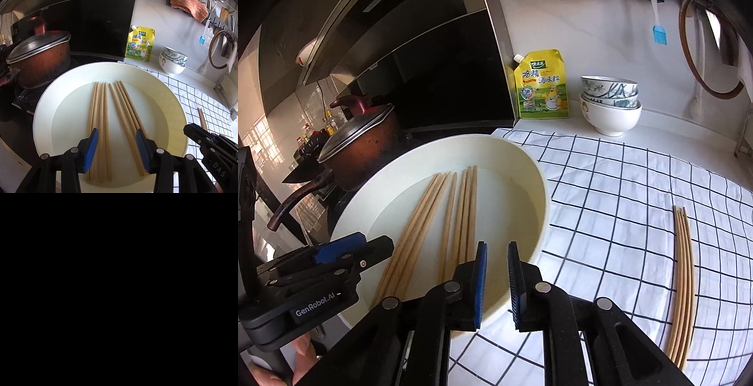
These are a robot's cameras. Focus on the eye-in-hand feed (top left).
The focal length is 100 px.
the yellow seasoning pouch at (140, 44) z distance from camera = 45 cm
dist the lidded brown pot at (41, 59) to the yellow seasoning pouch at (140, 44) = 43 cm
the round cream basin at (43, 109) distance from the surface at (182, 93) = 45 cm
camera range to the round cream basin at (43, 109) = 15 cm
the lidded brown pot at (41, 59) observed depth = 16 cm
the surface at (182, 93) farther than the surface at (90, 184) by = 24 cm
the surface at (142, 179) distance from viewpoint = 13 cm
